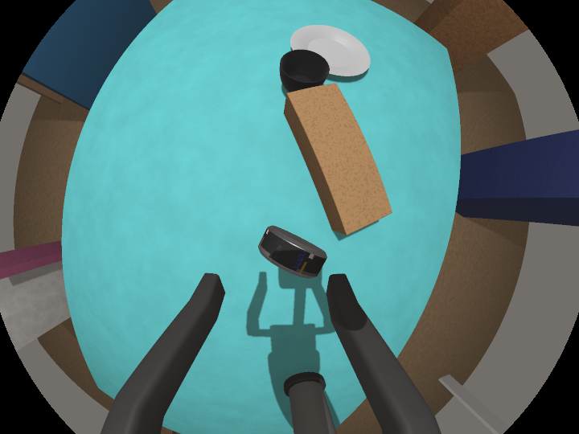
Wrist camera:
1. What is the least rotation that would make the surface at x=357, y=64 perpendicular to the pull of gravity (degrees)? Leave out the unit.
24
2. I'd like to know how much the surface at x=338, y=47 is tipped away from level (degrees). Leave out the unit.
1
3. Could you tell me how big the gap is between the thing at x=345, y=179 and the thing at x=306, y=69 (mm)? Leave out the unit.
7
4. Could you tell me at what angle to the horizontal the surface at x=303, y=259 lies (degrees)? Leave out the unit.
8
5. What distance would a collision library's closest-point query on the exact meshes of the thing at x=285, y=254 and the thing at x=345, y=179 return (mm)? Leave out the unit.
33
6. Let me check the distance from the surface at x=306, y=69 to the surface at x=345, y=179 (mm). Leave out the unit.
210
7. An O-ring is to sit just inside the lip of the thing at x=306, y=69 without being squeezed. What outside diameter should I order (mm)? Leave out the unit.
70
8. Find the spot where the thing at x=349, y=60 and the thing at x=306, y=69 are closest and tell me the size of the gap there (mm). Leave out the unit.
9
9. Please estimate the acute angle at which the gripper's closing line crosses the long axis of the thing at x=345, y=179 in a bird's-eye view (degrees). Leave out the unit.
69
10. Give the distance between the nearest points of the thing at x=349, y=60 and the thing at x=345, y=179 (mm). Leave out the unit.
54
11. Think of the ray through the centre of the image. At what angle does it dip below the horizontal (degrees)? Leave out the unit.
84
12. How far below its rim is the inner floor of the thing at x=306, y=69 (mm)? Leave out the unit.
55
